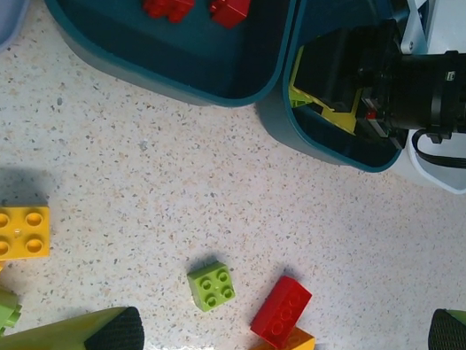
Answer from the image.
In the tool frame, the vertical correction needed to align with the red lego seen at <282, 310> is 18 centimeters down.
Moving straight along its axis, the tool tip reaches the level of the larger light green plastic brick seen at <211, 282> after 16 centimeters.
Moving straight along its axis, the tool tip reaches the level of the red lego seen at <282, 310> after 19 centimeters.
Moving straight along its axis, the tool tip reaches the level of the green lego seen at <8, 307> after 9 centimeters.
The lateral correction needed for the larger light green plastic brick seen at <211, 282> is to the left.
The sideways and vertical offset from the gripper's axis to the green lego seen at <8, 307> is 17 centimeters to the left and 8 centimeters down.
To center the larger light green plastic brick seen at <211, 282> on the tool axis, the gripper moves 6 centimeters to the left and 12 centimeters down.
